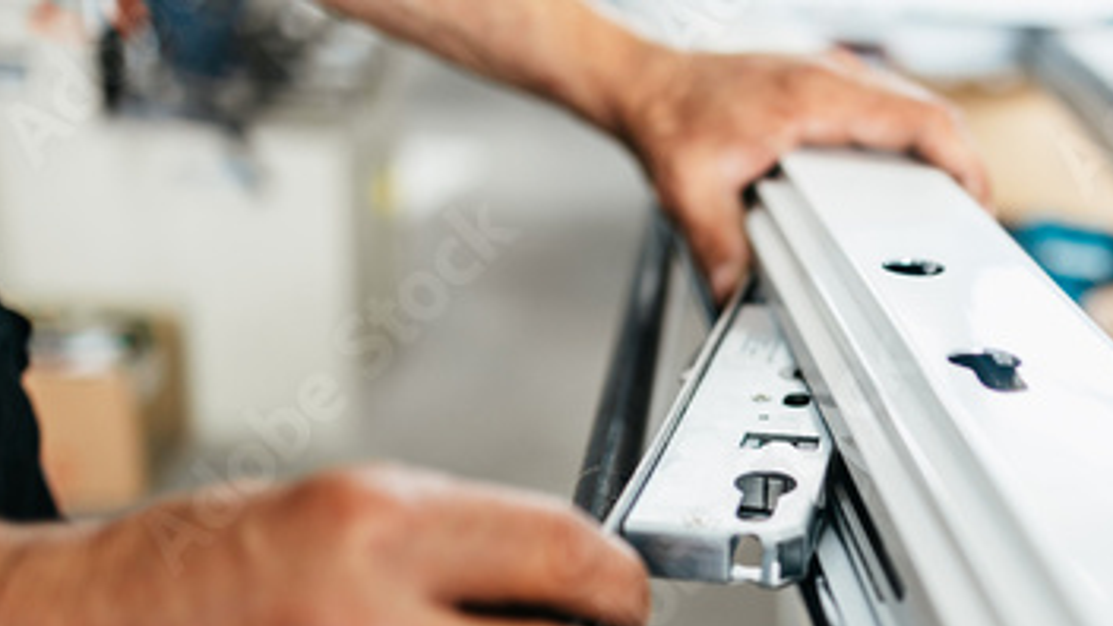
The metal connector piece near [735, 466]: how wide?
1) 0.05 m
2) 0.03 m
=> 1) 0.05 m
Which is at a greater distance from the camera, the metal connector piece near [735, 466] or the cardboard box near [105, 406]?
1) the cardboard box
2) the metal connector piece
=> 1) the cardboard box
